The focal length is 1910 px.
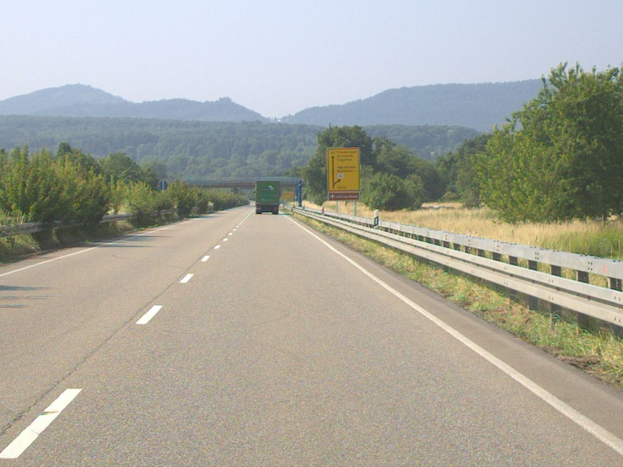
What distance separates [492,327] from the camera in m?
23.0

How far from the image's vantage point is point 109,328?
71.8ft

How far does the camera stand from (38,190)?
58.3 meters

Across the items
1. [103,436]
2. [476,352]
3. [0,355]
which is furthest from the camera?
[476,352]

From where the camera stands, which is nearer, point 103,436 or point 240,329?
point 103,436

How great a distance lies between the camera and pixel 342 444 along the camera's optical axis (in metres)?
11.9

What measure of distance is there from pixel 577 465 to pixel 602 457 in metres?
0.41

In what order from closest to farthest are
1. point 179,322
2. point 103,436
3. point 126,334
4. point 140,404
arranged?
point 103,436 < point 140,404 < point 126,334 < point 179,322

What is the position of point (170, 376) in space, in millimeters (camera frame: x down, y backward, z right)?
(1203, -16106, -1189)

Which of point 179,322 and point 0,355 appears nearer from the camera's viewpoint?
point 0,355

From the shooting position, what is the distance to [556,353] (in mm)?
19106

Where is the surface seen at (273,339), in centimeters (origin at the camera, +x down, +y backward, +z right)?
(113, -2045, -41)

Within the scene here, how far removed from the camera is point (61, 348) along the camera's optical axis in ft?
62.1

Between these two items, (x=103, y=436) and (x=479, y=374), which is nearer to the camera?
(x=103, y=436)

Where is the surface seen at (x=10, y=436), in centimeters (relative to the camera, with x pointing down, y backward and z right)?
(127, -1200, -189)

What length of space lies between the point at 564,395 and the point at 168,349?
17.2 feet

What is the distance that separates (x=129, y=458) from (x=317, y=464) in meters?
1.12

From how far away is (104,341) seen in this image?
19.9 m

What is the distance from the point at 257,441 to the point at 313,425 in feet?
2.95

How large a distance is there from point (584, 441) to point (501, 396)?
8.92 feet

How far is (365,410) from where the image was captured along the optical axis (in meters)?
13.8

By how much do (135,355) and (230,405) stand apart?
4.30 metres

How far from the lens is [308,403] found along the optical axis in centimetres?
1431
